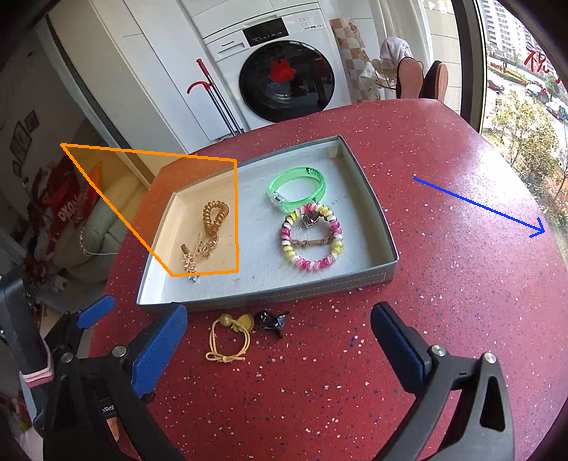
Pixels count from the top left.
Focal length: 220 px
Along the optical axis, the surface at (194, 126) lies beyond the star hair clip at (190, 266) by 31.0in.
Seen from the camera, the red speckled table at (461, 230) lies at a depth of 6.9in.
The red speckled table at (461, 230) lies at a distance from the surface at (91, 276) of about 67.3in.
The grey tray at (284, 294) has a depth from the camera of 7.3in.
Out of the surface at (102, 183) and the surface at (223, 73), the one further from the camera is the surface at (102, 183).
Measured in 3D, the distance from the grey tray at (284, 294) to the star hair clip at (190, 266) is 5.6in.
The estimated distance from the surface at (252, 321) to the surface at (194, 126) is 47.6in.
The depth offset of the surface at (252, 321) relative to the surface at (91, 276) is -33.5in.
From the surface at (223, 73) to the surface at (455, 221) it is 45.9in.
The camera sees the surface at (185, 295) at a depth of 9.8in.
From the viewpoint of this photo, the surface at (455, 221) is 7.2in away.
